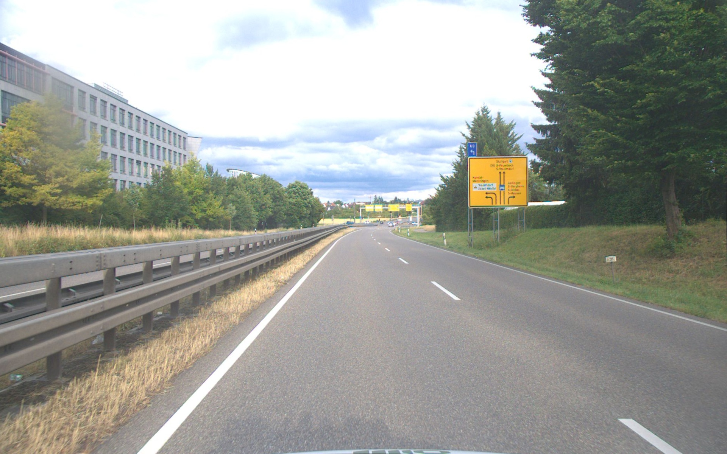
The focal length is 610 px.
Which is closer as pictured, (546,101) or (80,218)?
(546,101)

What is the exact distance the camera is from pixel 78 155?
4640 centimetres

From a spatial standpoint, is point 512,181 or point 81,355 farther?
point 512,181

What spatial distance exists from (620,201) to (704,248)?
20.3 meters

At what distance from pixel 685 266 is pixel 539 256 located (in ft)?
37.5

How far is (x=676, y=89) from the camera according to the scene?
18.2 meters

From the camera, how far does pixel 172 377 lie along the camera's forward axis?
5886mm

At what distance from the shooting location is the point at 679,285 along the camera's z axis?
17320 millimetres

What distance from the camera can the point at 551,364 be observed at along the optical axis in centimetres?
684

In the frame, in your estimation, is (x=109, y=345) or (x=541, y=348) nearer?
(x=109, y=345)

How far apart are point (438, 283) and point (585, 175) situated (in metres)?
28.2

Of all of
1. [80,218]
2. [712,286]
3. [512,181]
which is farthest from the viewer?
[80,218]

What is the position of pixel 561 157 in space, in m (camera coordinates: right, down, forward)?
(13.81, -4.48, 44.00)

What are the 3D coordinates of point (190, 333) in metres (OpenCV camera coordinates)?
(-2.32, 1.36, 7.92)

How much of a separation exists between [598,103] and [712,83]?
381cm

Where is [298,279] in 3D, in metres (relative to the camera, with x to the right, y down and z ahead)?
(-1.97, 1.48, 16.95)

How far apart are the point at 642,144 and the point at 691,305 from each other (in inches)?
334

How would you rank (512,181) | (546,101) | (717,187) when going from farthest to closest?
(546,101), (512,181), (717,187)

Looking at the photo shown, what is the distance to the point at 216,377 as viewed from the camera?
605 cm

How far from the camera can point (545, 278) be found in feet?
59.3

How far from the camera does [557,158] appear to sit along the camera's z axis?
4400 cm

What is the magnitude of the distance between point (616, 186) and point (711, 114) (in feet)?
59.3

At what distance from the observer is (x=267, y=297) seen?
12524 millimetres
